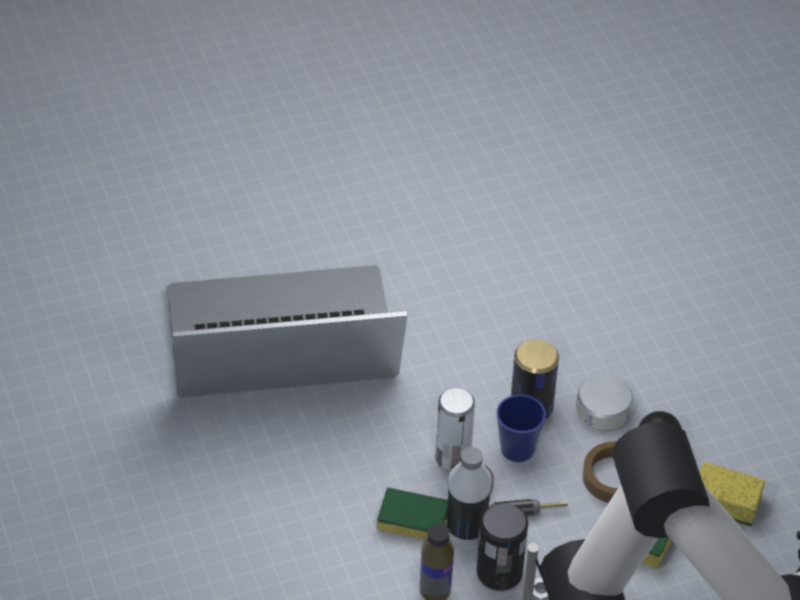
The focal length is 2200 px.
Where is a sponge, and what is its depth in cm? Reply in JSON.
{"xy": [734, 491], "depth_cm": 316.0}
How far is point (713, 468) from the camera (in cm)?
318.8
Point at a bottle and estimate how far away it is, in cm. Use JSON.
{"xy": [467, 497], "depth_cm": 305.1}
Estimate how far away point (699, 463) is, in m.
3.246
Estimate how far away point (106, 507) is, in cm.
316.8
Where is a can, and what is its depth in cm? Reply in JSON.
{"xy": [604, 402], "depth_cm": 327.5}
